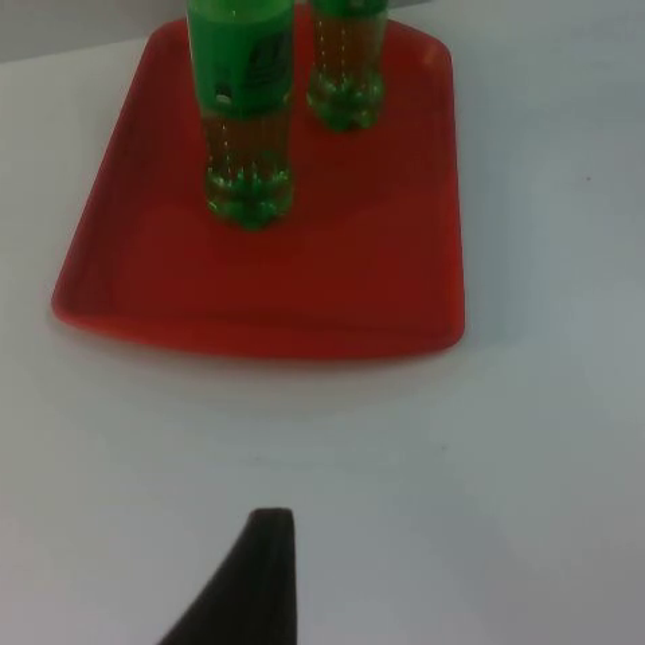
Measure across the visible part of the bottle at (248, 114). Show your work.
Physical size ≈ 5.4 cm
Edge pixels: (200, 114), (289, 114)
Apparent size = 289 - 200 = 89 px
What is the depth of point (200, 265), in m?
0.543
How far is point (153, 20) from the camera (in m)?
0.717
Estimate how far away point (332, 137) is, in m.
0.637
